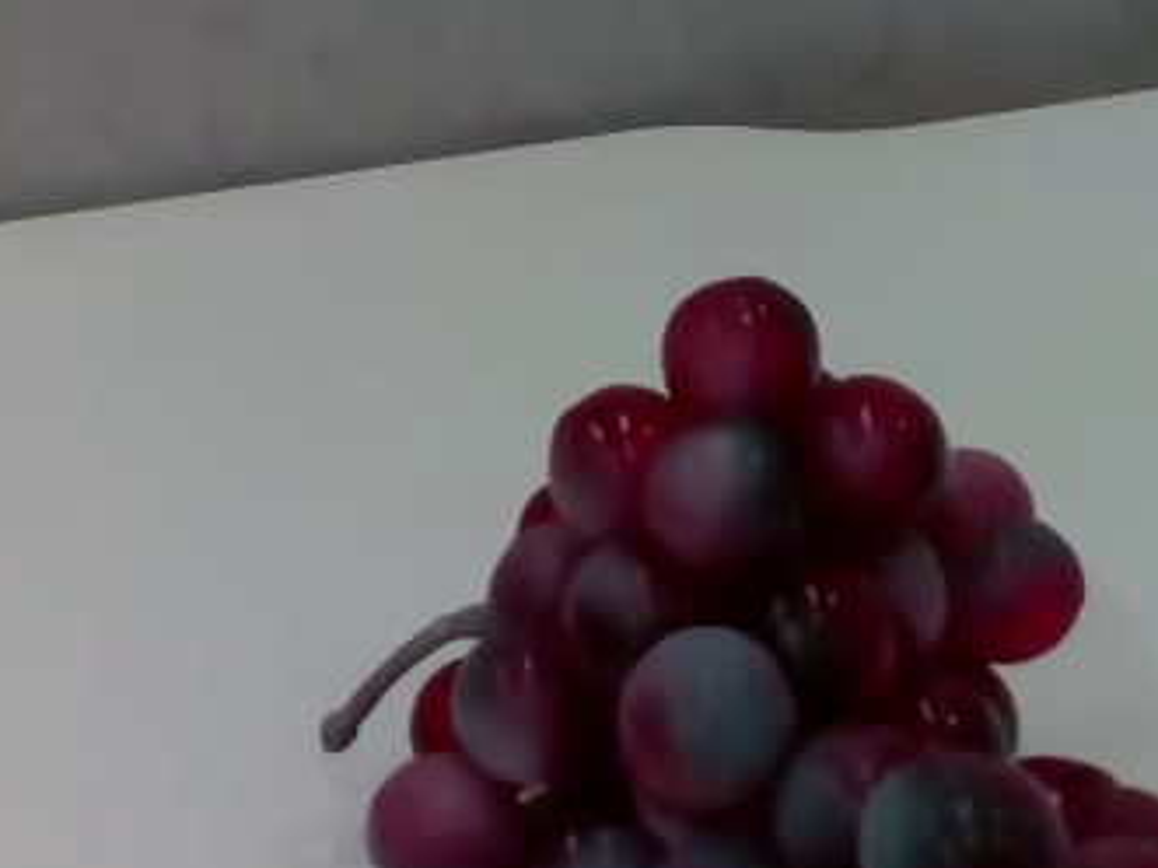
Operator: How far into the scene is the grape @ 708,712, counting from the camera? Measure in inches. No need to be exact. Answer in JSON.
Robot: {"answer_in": 8}
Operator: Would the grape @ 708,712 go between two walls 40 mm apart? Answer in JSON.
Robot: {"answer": true}
